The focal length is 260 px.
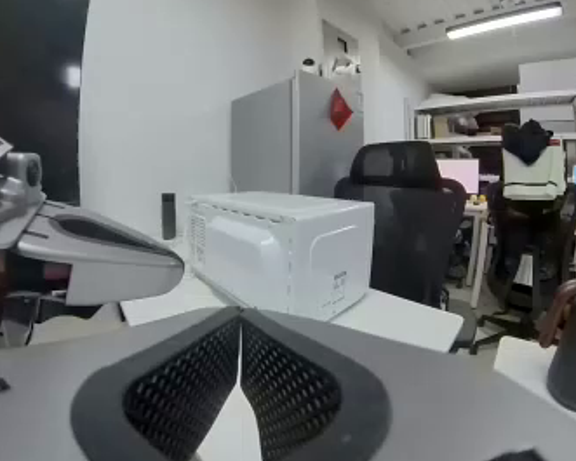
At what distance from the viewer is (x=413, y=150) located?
96.7 cm

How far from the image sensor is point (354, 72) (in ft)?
5.861

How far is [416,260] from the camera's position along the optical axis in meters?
0.995

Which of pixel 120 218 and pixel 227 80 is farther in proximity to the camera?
pixel 227 80

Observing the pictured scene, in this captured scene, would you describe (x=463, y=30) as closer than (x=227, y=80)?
No

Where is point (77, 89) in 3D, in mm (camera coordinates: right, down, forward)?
(-530, -339, 468)

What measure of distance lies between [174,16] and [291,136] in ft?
3.031

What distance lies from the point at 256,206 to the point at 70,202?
1.592 ft

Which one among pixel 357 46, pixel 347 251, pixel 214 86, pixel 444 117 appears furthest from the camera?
pixel 444 117

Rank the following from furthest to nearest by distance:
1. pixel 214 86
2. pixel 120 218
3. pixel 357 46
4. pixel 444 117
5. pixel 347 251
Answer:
pixel 444 117
pixel 357 46
pixel 214 86
pixel 120 218
pixel 347 251

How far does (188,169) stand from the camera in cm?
125.2

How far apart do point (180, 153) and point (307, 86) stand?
70.2 cm

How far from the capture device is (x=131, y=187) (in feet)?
3.496

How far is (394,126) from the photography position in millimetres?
2886

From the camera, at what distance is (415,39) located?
2.833m

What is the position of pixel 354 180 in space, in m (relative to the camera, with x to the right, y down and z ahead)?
(0.284, -0.206, 1.107)

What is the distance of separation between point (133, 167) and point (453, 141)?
3386 millimetres

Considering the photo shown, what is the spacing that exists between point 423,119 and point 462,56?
1.173m

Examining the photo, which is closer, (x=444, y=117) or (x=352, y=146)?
(x=352, y=146)

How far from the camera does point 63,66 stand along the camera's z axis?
0.426 m

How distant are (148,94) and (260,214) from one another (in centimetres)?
97.7

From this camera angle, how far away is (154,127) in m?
1.076

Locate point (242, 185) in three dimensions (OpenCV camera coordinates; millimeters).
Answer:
(-236, -235, 1359)
